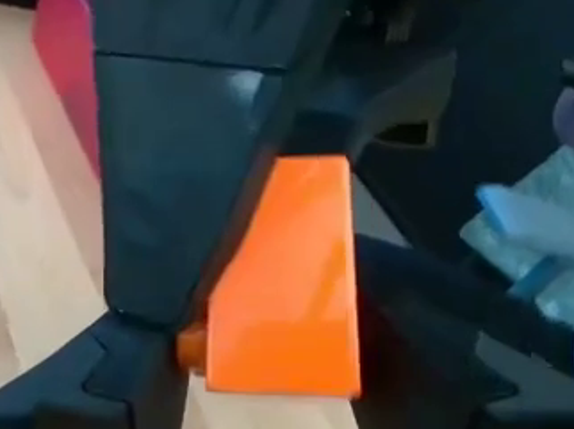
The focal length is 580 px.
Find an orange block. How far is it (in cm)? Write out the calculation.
Pixel: (284, 298)
Edges: (282, 159), (282, 394)
Size in pixels = 394 - 159 = 235 px
Actual size ≈ 3.3 cm
Depth = focal length · actual size / size in pixels = 580 · 3.3 / 235 = 8.1 cm
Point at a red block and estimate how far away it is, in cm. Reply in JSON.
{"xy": [63, 22], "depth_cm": 36.9}
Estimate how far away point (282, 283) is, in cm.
8.0
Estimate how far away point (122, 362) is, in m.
0.068
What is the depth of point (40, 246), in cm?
27.9
